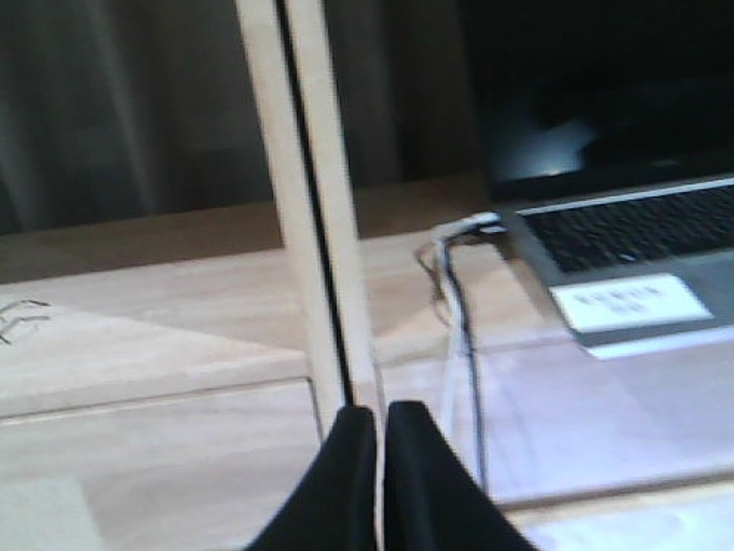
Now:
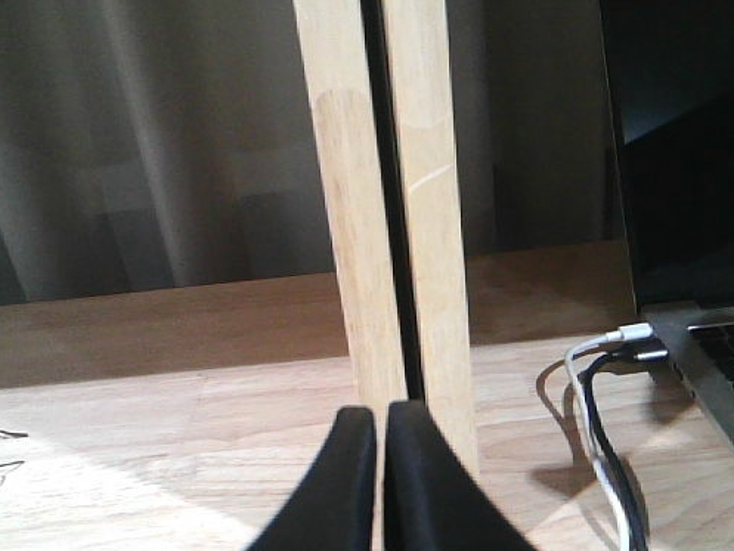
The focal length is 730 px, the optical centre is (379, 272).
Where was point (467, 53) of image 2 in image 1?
[372, 30]
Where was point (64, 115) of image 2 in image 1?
[52, 83]
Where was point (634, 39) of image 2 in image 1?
[481, 13]
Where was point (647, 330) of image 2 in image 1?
[491, 215]
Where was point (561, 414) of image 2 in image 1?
[430, 269]
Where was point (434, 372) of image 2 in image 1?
[328, 205]
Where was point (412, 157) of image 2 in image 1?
[306, 66]
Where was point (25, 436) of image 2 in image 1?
[47, 305]
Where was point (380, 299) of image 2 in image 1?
[292, 155]
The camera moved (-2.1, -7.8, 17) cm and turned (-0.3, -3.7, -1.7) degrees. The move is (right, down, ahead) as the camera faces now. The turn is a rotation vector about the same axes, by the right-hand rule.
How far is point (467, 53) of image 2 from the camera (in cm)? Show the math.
In image 1: (372, 30)
Lens distortion: small
Without the rotation = (372, 30) rotated by (0.3, 3.7, 1.7) degrees = (426, 26)
Disparity in x = 426 - 467 = -41 px
Pixels from centre = 426 - 379 = 47 px
Depth = (focal length · move right - pixels from centre · move ahead) / disparity = (730 · (-2.1) - 47 · 17) / (-41) = (-1533 - 799) / (-41) = -2332 / (-41) = 56.9 cm
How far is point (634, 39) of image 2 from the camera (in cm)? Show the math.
In image 1: (481, 13)
Lens distortion: small
Without the rotation = (481, 13) rotated by (0.3, 3.7, 1.7) degrees = (538, 10)
Disparity in x = 538 - 634 = -96 px
Pixels from centre = 538 - 379 = 159 px
Depth = (focal length · move right - pixels from centre · move ahead) / disparity = (730 · (-2.1) - 159 · 17) / (-96) = (-1533 - 2703) / (-96) = -4236 / (-96) = 44.1 cm
